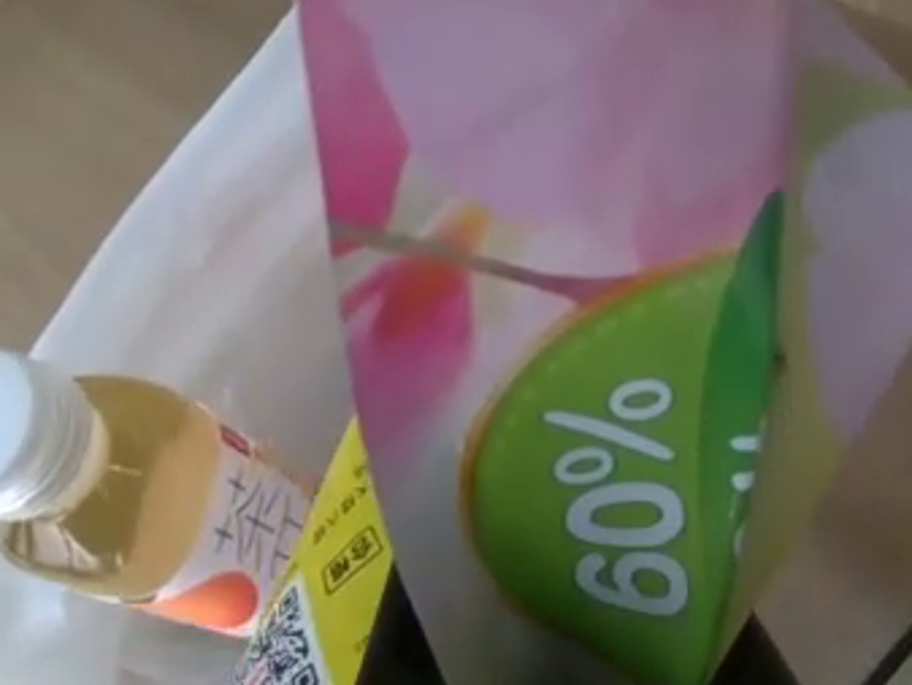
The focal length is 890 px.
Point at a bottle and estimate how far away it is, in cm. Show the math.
Pixel: (139, 507)
Edges: (70, 585), (139, 380)
Size in pixels = sqrt((139 - 70)**2 + (585 - 380)**2) = 216 px
Real size ~ 5.9 cm
Depth = focal length * real size / size in pixels = 890 * 5.9 / 216 = 24.3 cm
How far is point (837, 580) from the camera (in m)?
0.301
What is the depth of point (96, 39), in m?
0.553
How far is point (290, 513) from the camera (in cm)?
28.6
